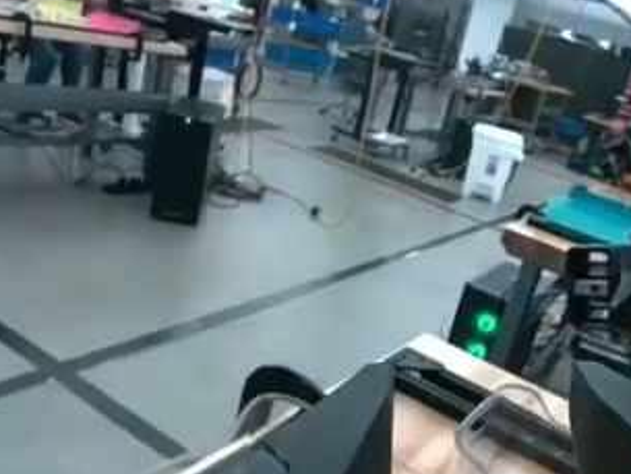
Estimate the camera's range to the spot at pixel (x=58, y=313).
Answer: About 8.7 feet
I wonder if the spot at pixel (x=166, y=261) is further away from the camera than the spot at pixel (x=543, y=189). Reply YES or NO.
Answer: NO
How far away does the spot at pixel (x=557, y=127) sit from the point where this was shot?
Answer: About 17.5 feet
